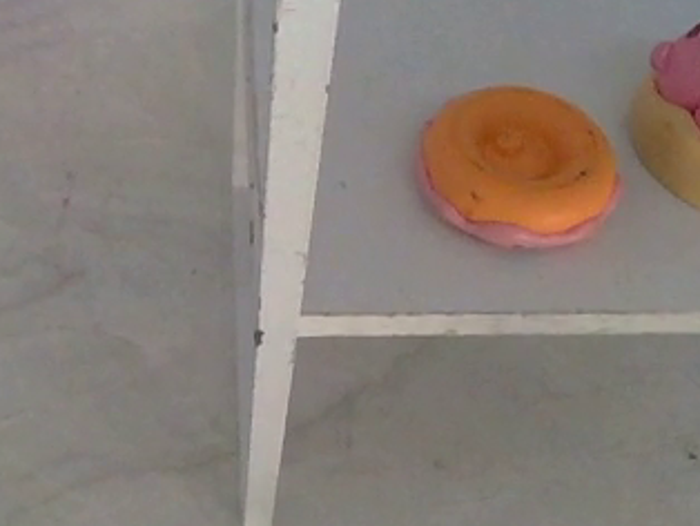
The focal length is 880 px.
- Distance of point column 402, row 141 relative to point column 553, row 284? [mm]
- 69mm
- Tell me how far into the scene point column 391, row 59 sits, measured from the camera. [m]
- 0.31m
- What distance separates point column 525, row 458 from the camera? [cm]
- 41cm
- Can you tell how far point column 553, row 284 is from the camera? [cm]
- 26cm
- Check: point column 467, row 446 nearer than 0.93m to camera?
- yes
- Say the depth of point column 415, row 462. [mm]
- 398mm
